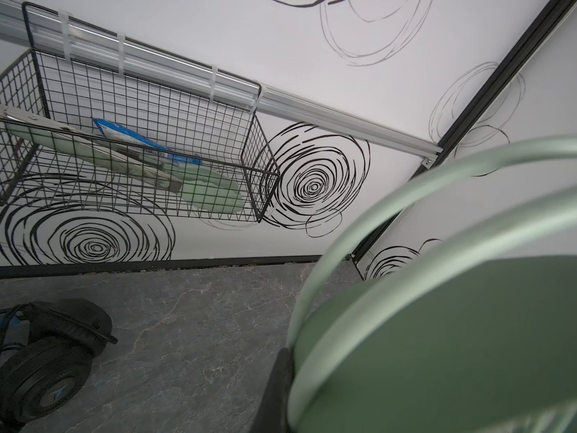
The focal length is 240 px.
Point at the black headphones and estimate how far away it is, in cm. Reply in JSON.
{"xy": [24, 388], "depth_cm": 30.0}
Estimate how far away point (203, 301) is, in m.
0.552
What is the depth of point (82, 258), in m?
0.524
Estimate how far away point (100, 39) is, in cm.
27.9
